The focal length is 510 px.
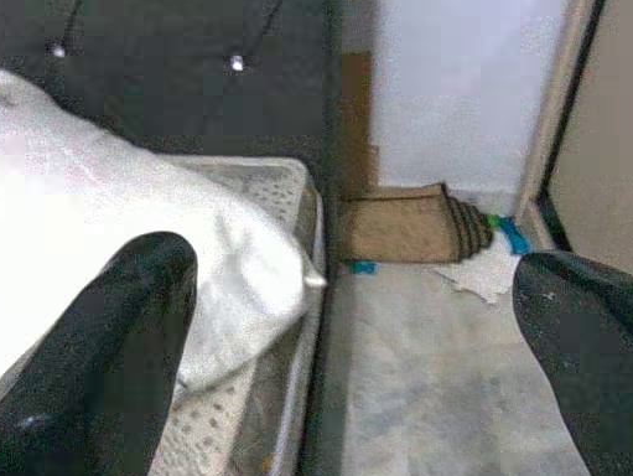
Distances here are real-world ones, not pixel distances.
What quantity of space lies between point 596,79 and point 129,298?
107.0cm

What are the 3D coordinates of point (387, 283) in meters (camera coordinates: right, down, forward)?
(0.162, 0.105, 1.137)

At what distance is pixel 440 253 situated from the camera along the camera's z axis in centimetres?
114.1

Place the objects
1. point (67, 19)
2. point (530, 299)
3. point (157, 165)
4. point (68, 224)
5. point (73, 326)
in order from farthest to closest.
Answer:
1. point (67, 19)
2. point (157, 165)
3. point (68, 224)
4. point (530, 299)
5. point (73, 326)

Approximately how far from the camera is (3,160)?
1.558 feet

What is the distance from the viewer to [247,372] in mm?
470

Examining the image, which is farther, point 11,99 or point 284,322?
point 11,99

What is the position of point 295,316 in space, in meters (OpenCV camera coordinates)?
(-0.019, 0.073, 0.461)

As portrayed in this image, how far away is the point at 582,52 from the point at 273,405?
0.943 meters

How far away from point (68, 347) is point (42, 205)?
16.55 inches

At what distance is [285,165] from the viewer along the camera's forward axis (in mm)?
783

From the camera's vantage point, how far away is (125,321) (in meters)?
0.068

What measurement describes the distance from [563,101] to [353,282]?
600mm

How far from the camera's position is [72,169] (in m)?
0.471

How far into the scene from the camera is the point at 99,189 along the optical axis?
45.2 cm

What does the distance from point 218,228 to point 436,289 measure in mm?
777

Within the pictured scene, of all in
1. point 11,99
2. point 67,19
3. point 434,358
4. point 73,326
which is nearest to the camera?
point 73,326

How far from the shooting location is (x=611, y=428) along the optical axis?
0.073m

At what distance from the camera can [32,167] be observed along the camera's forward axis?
1.535 feet

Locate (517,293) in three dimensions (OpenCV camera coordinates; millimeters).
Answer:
(41, 11, 101)

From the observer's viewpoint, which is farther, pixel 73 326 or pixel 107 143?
pixel 107 143

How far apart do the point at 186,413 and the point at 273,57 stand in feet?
1.631
